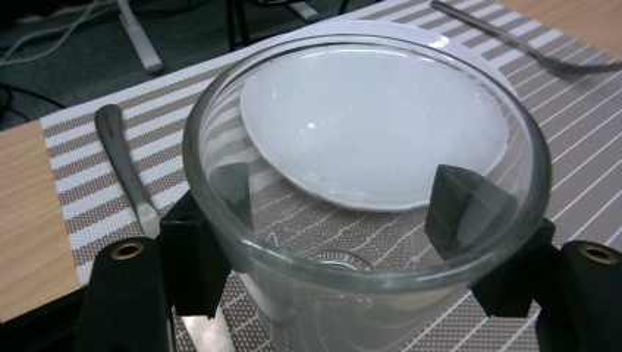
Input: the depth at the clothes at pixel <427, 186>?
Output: Clothes not visible
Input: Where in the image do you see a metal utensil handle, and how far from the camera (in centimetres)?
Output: <122, 147>, 21 centimeters
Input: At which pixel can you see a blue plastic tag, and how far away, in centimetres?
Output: Not in frame
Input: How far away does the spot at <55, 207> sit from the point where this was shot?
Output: 19 centimeters
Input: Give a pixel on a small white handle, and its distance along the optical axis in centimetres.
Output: Can't see any small white handle
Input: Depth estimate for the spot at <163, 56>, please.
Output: 105 centimeters
